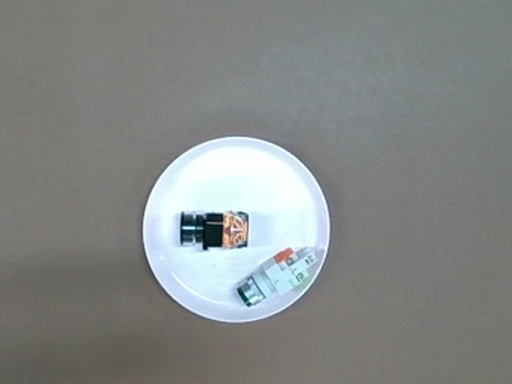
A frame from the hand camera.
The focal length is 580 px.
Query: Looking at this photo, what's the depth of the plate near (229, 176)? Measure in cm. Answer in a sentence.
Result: The range from the camera to the plate near (229, 176) is 57.6 centimetres.
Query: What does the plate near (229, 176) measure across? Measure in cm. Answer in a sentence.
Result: The plate near (229, 176) is roughly 18.6 centimetres across.
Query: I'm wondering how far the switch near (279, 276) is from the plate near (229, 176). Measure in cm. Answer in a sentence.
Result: Measured in 3D, the distance from the plate near (229, 176) to the switch near (279, 276) is 11.1 centimetres.
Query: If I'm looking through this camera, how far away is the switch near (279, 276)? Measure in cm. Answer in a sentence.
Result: The z-distance from the camera to the switch near (279, 276) is 55.9 centimetres.
